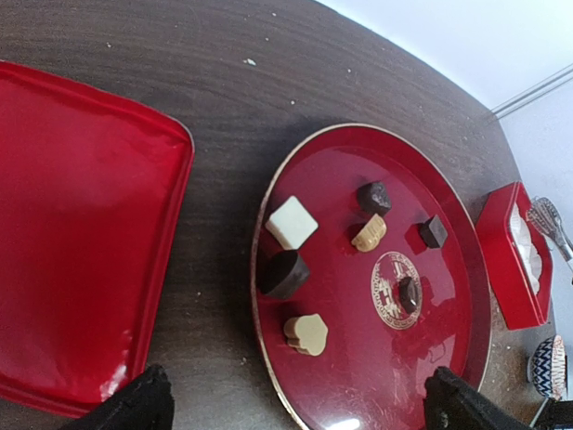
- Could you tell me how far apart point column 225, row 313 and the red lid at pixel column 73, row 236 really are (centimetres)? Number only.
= 10.0
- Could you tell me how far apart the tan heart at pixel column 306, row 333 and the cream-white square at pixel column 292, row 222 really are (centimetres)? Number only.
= 7.1
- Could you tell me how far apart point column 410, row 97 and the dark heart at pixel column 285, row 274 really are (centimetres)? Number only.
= 35.9
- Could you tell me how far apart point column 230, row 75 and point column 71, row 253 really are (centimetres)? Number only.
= 18.6
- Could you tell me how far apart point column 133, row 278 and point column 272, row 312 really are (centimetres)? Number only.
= 8.9
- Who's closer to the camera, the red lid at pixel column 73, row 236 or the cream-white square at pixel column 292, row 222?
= red lid
